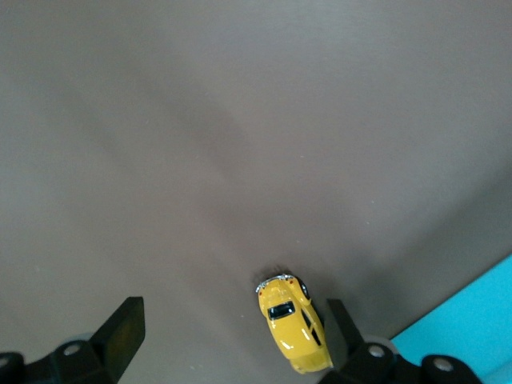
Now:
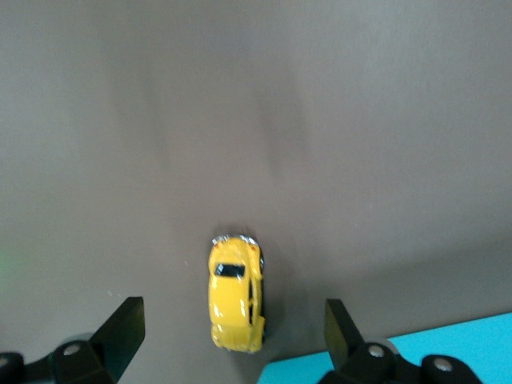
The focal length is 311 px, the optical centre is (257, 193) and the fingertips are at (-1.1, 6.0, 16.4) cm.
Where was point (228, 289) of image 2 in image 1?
[287, 324]
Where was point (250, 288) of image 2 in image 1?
[304, 316]
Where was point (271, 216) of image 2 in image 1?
[293, 247]
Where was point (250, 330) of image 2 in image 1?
[321, 349]
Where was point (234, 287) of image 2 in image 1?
[291, 321]
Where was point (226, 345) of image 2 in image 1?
[308, 369]
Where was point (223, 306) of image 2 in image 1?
[289, 339]
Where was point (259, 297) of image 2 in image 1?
[316, 319]
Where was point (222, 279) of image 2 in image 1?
[278, 319]
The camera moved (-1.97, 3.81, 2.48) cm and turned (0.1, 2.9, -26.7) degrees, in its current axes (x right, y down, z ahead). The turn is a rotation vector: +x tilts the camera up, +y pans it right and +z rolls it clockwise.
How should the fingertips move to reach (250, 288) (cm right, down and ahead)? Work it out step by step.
In image 1: (304, 316)
Lens distortion: small
Without the rotation = (304, 316) rotated by (-0.1, -2.9, 26.7) degrees = (228, 321)
Parallax in y = 321 - 288 = 33 px
Pixels from centre = 321 - 193 = 128 px
Depth = (focal length * move down - pixels from centre * move ahead) / parallax = (311 * 3.81 - 128 * 2.48) / 33 = (1184.91 - 317.44) / 33 = 867.47 / 33 = 26.3 cm
Right of the camera = (x - centre x) * depth / focal length = (250 - 257) * 26.3 / 311 = -0.6 cm
Down from the camera = (y - centre y) * depth / focal length = (288 - 193) * 26.3 / 311 = 8.0 cm
Offset = (right, down, depth) - fingertips = (-0.6, 8.0, 26.3) - (-1.1, 6.0, 16.4) = (0.5, 2.0, 9.9) cm
Is that point where the fingertips would close? no
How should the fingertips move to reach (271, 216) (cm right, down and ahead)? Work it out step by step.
In image 1: (293, 247)
Lens distortion: small
Without the rotation = (293, 247) rotated by (-0.1, -2.9, 26.7) degrees = (250, 254)
Parallax in y = 254 - 216 = 38 px
Pixels from centre = 254 - 193 = 61 px
Depth = (focal length * move down - pixels from centre * move ahead) / parallax = (311 * 3.81 - 61 * 2.48) / 38 = (1184.91 - 151.28) / 38 = 1033.63 / 38 = 27.2 cm
Right of the camera = (x - centre x) * depth / focal length = (271 - 257) * 27.2 / 311 = 1.2 cm
Down from the camera = (y - centre y) * depth / focal length = (216 - 193) * 27.2 / 311 = 2.0 cm
Offset = (right, down, depth) - fingertips = (1.2, 2.0, 27.2) - (-1.1, 6.0, 16.4) = (2.3, -4.0, 10.8) cm
Is that point where the fingertips would close? no
